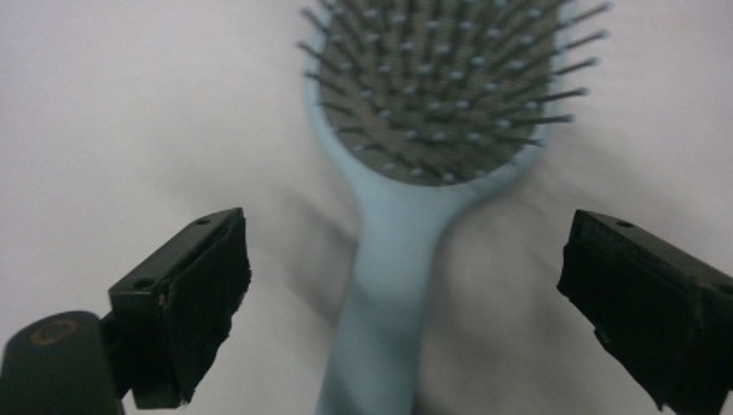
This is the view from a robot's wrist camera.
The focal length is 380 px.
[request] is pixel x=391, y=317 more distant from the lens than pixel x=334, y=227
[reply] No.
[request] Guess how far the brush at x=433, y=104 is from the lens. Report lengths in inches. Leave out the unit.
[reply] 3
[request] Looking at this photo, what's the depth of pixel x=23, y=293? Report lengths in inches. Leave out the unit.
[reply] 5
[request] Could you tell me how far apart pixel x=334, y=227 and the brush at x=433, y=104 really are? Report lengths in inches. Leave out the unit.
[reply] 2
[request] How far does the camera sit from pixel x=476, y=381? Report lengths in inches. Leave out the unit.
[reply] 4
